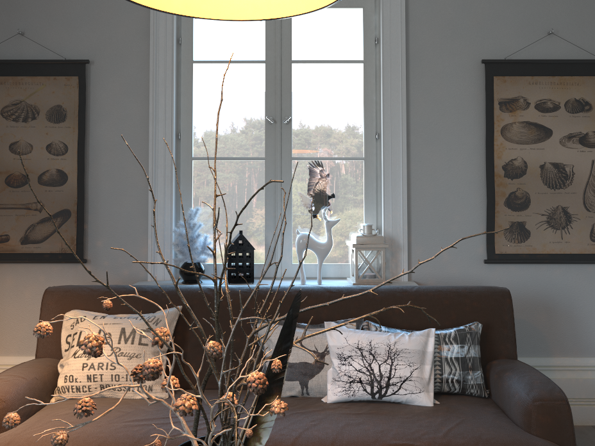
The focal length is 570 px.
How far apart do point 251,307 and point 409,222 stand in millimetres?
1086

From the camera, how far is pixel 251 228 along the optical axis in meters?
3.24

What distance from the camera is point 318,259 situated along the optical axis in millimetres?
3027

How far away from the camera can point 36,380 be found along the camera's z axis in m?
2.31

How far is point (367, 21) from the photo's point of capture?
3.17 meters

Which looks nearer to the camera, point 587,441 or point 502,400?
point 502,400

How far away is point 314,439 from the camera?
6.46 ft

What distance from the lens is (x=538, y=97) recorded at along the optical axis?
3086 millimetres

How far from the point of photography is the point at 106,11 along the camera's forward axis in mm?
3165

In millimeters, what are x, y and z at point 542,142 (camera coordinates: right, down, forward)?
(1335, -439, 3098)

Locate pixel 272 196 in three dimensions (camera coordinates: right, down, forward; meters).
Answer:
(-0.14, -0.15, 3.22)

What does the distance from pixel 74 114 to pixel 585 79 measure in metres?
2.81

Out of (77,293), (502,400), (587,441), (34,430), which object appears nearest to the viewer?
(34,430)

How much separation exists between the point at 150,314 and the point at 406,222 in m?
1.45

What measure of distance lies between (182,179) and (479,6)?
6.29ft

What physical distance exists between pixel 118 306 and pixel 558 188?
2.37 m

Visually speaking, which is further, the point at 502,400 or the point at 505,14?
the point at 505,14

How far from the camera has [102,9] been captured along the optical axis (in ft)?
10.4

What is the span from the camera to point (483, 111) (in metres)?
3.14

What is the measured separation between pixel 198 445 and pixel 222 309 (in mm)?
1478

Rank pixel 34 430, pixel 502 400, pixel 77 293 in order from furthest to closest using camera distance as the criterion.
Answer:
pixel 77 293
pixel 502 400
pixel 34 430

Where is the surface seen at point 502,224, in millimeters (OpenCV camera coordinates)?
(1126, 9, 3130)
